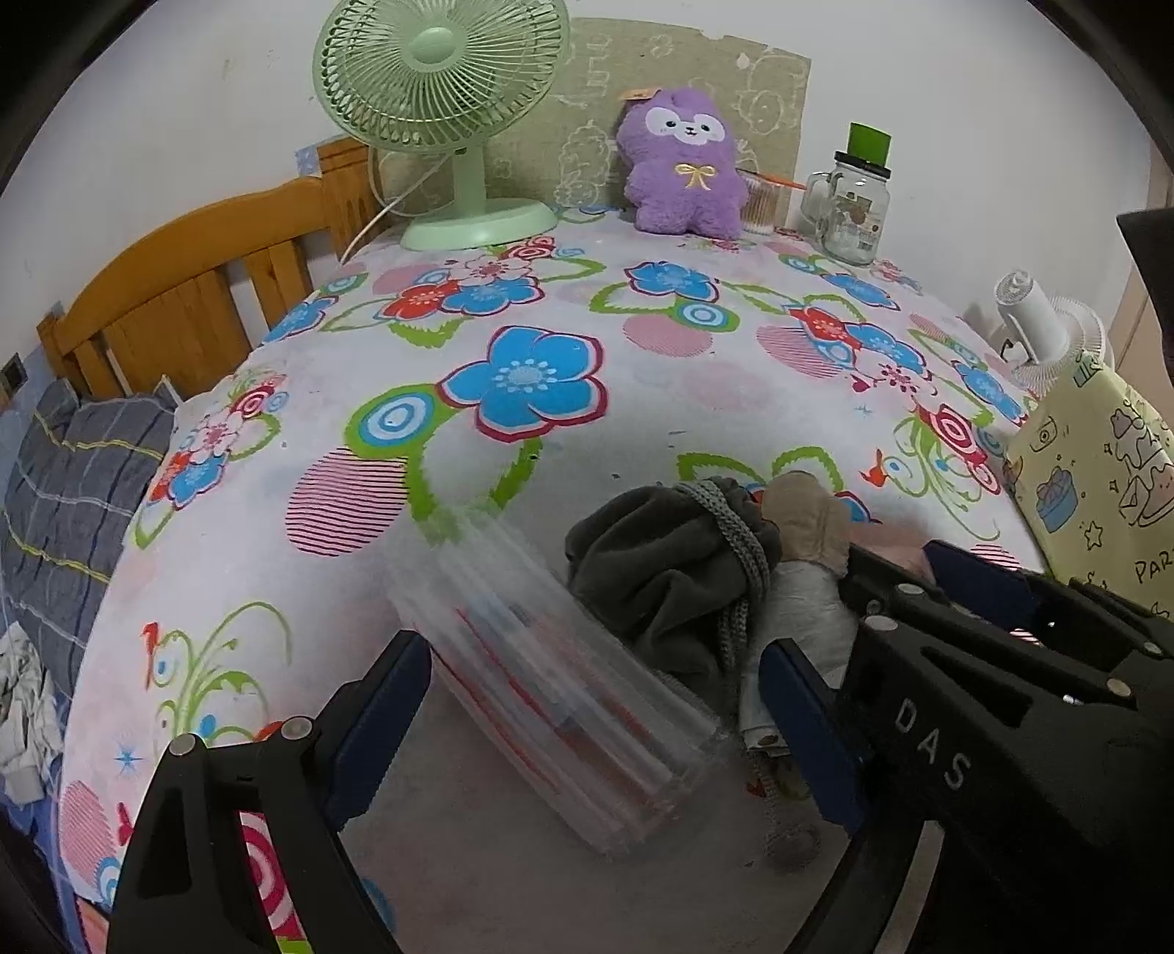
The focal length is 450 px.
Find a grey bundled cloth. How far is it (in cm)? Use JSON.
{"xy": [658, 571], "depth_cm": 11.1}
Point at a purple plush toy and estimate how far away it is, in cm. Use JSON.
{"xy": [687, 183], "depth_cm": 37.0}
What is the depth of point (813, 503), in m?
0.136
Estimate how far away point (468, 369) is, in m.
0.223
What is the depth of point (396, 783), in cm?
10.0
